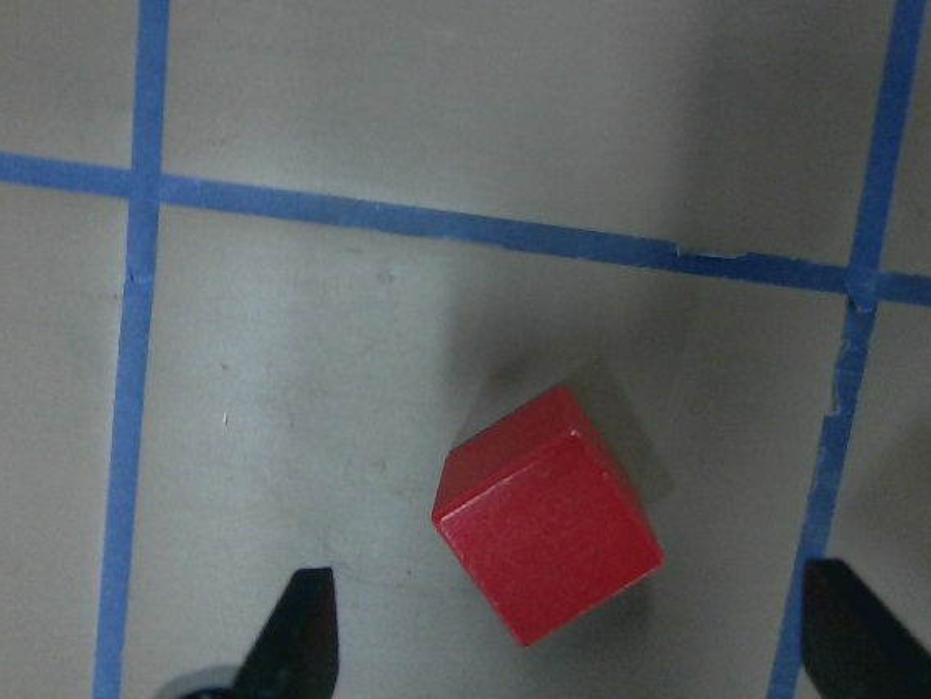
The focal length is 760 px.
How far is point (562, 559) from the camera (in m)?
0.213
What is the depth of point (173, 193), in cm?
25.0
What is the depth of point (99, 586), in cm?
26.9
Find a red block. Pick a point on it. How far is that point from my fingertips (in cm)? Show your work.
Where the fingertips would meet: at (562, 580), depth ≈ 16.0 cm
Red block: at (538, 508), depth ≈ 21.1 cm
Forward = object depth − fingertip depth = 21.1 − 16.0 = 5.1 cm
Right of the fingertips ≈ -0.3 cm
Down from the fingertips ≈ -0.2 cm
Straight-line distance = √(forward² + right² + down²) = √(5.1² + (-0.3)² + (-0.2)²) = 5.1 cm
